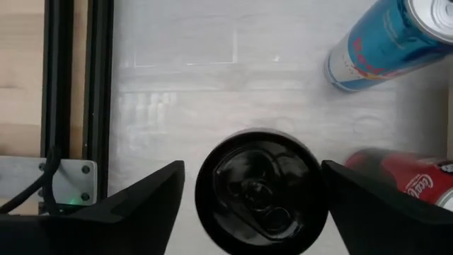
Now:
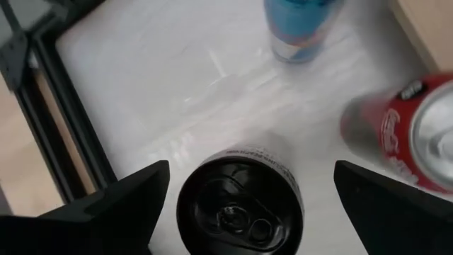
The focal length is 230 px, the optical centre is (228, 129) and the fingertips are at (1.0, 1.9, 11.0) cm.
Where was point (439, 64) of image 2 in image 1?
out of view
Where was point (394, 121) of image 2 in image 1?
[425, 185]
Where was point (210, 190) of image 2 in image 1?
[246, 159]
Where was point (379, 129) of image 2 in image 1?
[403, 185]
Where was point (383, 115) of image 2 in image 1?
[414, 176]
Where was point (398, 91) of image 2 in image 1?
[437, 162]
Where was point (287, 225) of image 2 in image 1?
[301, 223]
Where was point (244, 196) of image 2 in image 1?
[279, 180]
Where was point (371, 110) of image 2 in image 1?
[397, 166]
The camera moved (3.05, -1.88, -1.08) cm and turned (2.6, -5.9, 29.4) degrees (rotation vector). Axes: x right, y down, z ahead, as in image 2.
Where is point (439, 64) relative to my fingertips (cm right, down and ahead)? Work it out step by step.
In image 1: out of view, so can't triangulate
Depth ≈ 16.3 cm
Right of the camera ≈ 15.1 cm
Down from the camera ≈ -4.7 cm
From the fingertips = (right, down, depth) - fingertips = (15.1, -4.7, 16.3) - (1.0, 1.9, 11.0) = (14.1, -6.6, 5.3) cm
Between the fingers? no
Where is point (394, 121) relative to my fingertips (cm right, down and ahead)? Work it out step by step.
In image 1: (425, 185)
Lens distortion: small
With the camera's turn undone = (425, 185) rotated by (-2.6, 5.9, -29.4) degrees = (475, 80)
Parallax in x = 475 - 394 = 81 px
Pixels from centre = 475 - 228 = 247 px
Depth = (focal length · move right - pixels from centre · move ahead) / parallax = (230 · 3.05 - 247 · (-1.08)) / 81 = (701.5 - (-266.76)) / 81 = 968.26 / 81 = 12.0 cm
Right of the camera = (x - centre x) · depth / focal length = (394 - 228) · 12.0 / 230 = 8.7 cm
Down from the camera = (y - centre y) · depth / focal length = (121 - 129) · 12.0 / 230 = -0.4 cm
From the fingertips = (right, down, depth) - fingertips = (8.7, -0.4, 12.0) - (1.0, 1.9, 11.0) = (7.7, -2.3, 1.0) cm
Between the fingers? no
